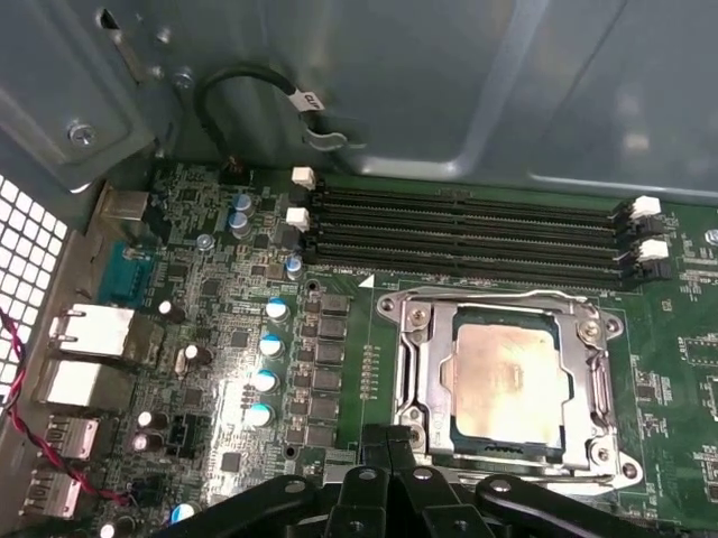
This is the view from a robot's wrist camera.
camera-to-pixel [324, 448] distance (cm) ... 17
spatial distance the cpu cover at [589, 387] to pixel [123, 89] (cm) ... 19
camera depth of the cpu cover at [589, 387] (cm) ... 17
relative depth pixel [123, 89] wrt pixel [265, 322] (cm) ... -4
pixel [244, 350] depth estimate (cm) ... 18
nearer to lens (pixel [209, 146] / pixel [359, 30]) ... pixel [359, 30]
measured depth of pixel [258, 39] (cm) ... 15
